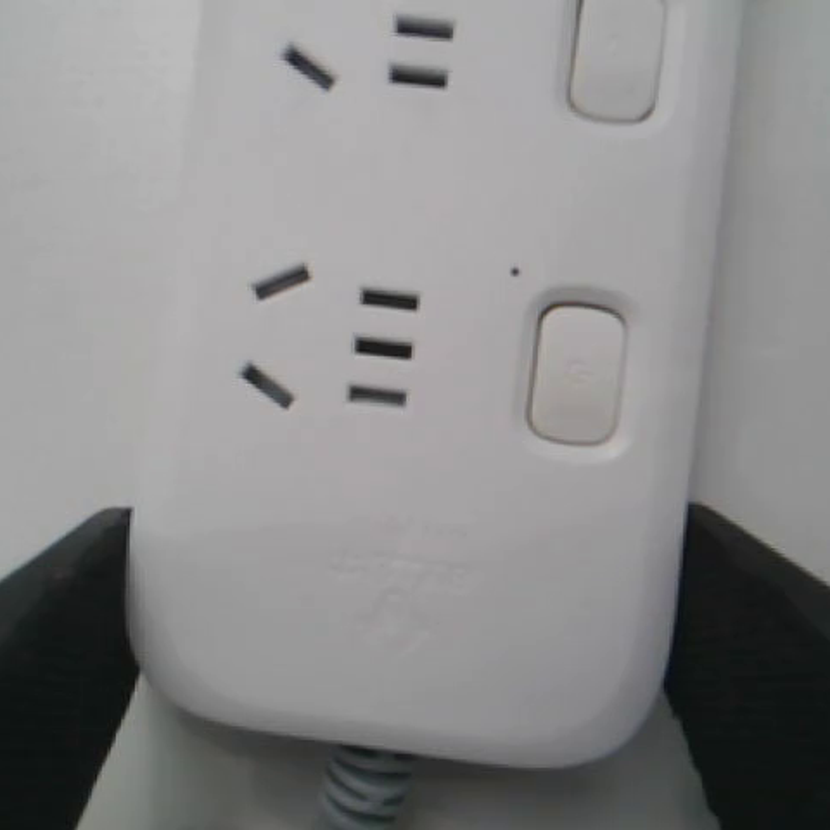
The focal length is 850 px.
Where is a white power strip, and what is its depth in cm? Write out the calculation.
Position in the image: (410, 505)
Opposite edges: (169, 331), (697, 391)
Apparent size = √((697 - 169)² + (391 - 331)²) = 531 px
True size ≈ 7.1 cm
Distance from the camera = focal length · true size / apparent size = 850 · 7.1 / 531 = 11.4 cm
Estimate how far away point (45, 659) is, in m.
0.091
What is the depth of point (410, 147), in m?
0.114
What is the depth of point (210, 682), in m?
0.110
